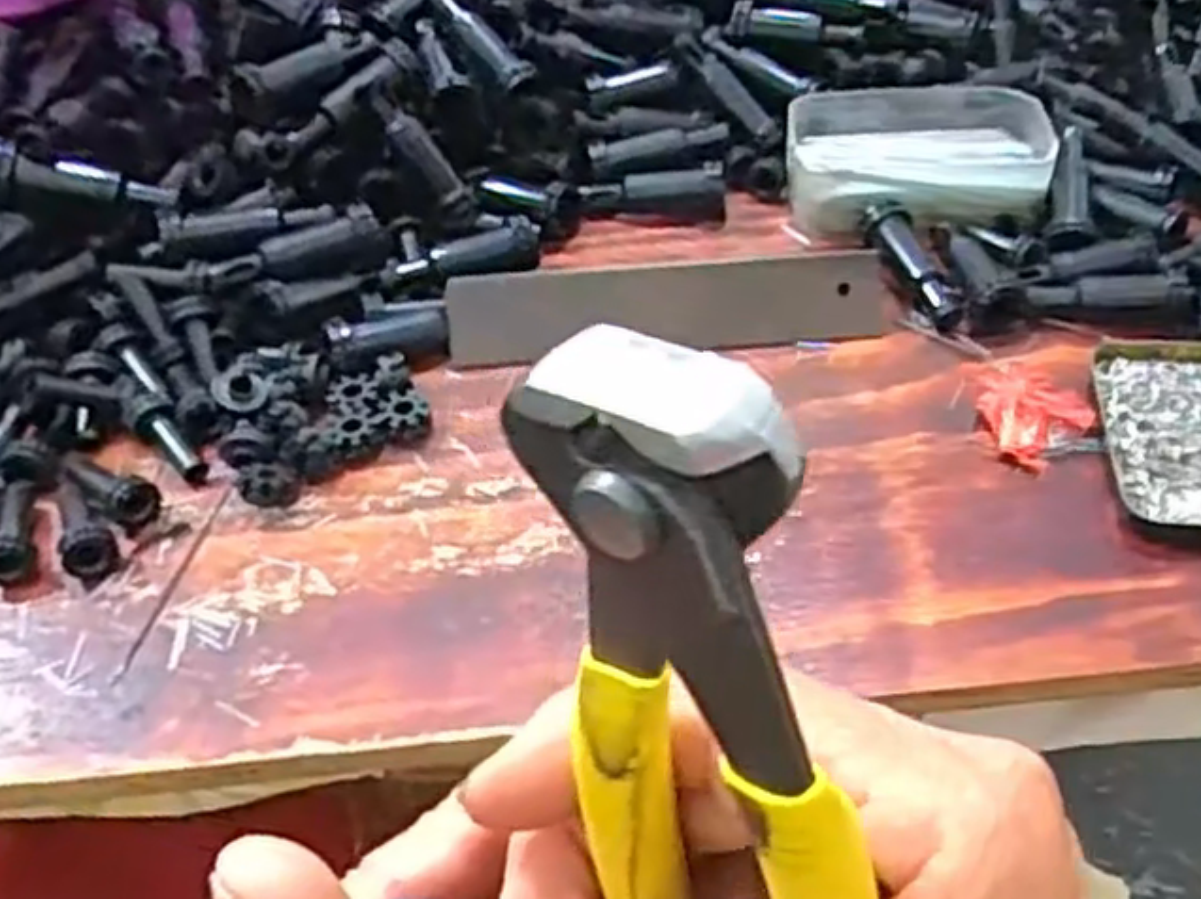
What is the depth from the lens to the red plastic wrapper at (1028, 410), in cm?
48.2
